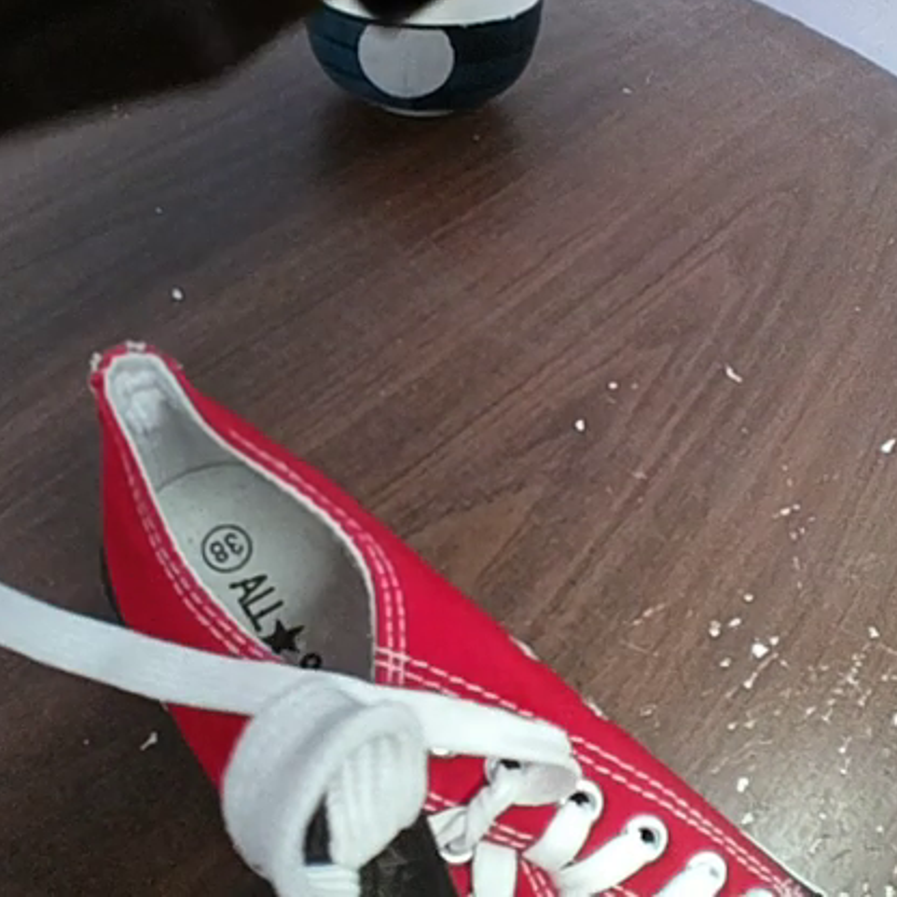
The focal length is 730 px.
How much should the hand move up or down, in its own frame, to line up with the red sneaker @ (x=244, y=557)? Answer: Down 22 millimetres.
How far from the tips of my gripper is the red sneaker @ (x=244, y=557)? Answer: About 90 millimetres.
